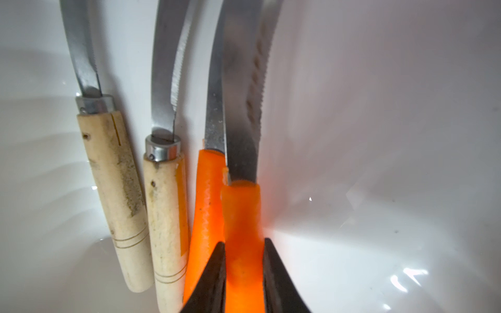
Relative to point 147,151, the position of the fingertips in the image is lower.
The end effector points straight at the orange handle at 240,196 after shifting 0.2 cm to the left and 3.8 cm up.
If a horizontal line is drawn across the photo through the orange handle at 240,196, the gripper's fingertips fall below it.
